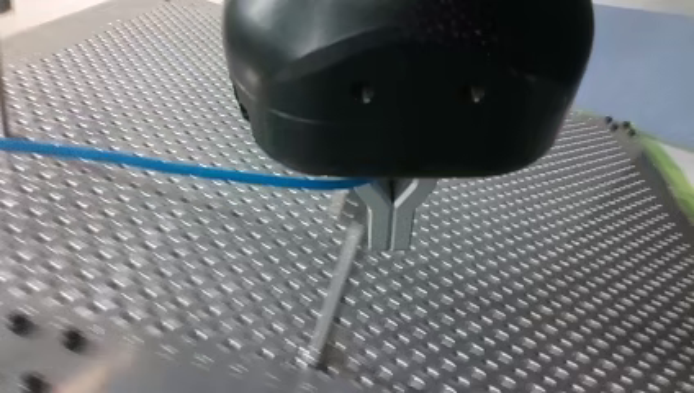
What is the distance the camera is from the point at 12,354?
0.250 metres

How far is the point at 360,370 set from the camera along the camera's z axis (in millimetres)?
297

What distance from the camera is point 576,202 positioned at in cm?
55.2

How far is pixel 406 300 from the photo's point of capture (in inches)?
14.21

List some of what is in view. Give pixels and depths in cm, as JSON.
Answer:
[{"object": "thin post", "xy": [334, 298], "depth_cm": 27.0}]

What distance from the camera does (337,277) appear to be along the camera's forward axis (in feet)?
0.857

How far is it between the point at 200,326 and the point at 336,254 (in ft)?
0.393

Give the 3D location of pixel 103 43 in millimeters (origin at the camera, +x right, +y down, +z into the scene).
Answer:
(-292, -198, 585)

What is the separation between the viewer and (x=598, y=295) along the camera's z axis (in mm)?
418

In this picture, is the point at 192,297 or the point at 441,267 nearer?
the point at 192,297

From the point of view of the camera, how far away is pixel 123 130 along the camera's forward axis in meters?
0.447

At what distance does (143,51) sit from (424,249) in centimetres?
42.4

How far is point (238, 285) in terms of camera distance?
1.076 feet

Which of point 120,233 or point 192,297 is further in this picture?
point 120,233

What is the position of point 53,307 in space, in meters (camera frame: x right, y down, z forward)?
(-0.168, 0.053, 0.280)

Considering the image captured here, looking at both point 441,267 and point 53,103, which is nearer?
point 441,267

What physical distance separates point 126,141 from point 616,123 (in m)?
0.744

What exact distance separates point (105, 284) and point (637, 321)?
394 mm
